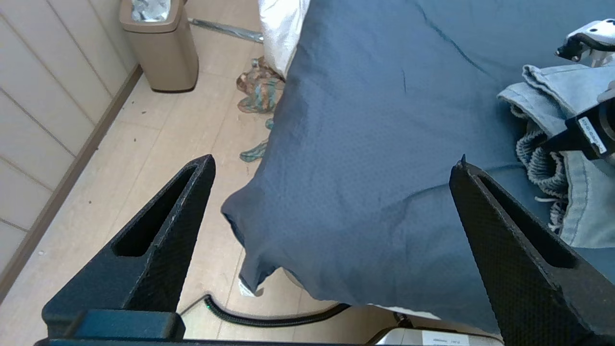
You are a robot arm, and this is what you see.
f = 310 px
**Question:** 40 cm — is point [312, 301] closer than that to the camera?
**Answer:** No

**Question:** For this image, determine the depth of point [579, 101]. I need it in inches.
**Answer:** 16.7 in.

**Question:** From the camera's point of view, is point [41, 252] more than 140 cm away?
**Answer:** No

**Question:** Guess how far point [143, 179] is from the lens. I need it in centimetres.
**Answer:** It's about 105.2 cm away.

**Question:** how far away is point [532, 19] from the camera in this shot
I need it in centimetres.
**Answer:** 61.3 cm from the camera.

